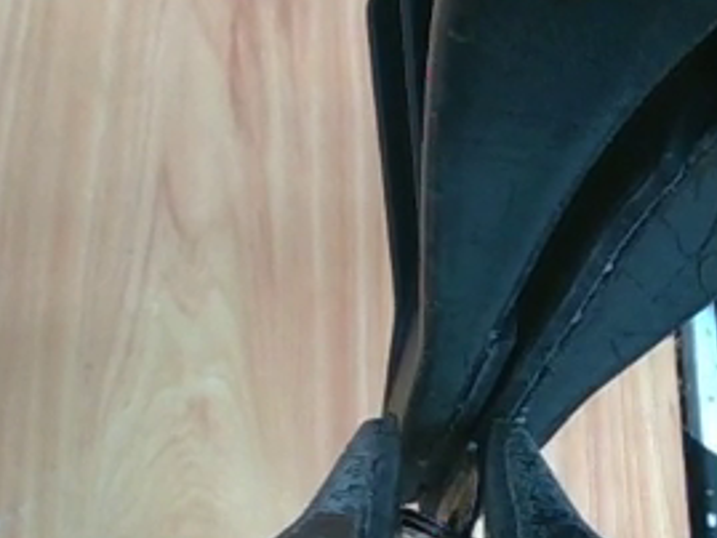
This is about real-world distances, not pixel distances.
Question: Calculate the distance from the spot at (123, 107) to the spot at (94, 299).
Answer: About 69 millimetres, straight-line.

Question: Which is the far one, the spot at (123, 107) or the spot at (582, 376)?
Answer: Probably the spot at (123, 107).

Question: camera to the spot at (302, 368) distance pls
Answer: Looks like 381 millimetres.

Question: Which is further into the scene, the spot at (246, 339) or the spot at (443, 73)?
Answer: The spot at (246, 339) sits farther back.

